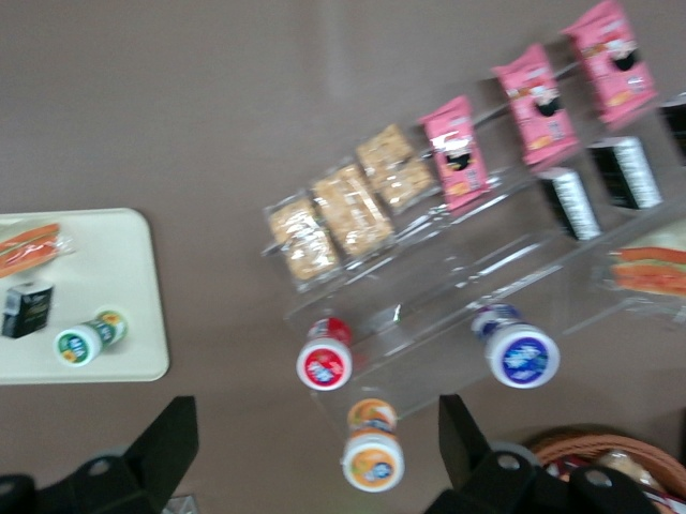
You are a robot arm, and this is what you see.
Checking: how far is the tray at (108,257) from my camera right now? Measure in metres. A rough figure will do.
0.60 metres
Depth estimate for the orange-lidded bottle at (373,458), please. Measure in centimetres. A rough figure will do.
38 centimetres
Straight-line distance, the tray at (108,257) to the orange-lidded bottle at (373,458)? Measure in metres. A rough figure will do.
0.47 metres
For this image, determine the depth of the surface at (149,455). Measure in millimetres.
105 millimetres
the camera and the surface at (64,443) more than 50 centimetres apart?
Yep
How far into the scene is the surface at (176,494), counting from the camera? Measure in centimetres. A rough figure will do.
68 centimetres
